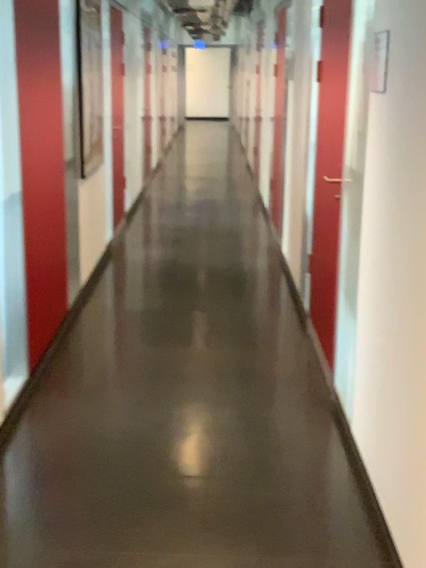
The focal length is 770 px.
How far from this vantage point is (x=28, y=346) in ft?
12.7

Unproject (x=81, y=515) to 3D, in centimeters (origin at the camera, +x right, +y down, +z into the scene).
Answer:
(-47, 83, 281)

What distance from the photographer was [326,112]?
3.67m

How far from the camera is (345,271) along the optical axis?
3729 millimetres

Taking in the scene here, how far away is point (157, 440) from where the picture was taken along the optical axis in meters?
3.37

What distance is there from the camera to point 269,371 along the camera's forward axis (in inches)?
164

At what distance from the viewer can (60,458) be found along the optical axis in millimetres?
3186

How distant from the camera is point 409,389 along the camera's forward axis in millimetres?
2370

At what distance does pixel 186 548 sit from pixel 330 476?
2.41 ft

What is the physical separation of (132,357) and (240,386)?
0.67 m

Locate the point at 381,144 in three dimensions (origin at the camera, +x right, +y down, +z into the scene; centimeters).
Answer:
(59, -49, 270)

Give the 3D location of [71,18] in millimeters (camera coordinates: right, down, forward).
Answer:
(-901, -1688, 4770)

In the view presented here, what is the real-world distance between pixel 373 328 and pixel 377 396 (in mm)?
242

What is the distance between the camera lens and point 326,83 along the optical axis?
3.62 metres

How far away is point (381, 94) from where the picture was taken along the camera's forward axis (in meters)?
2.71
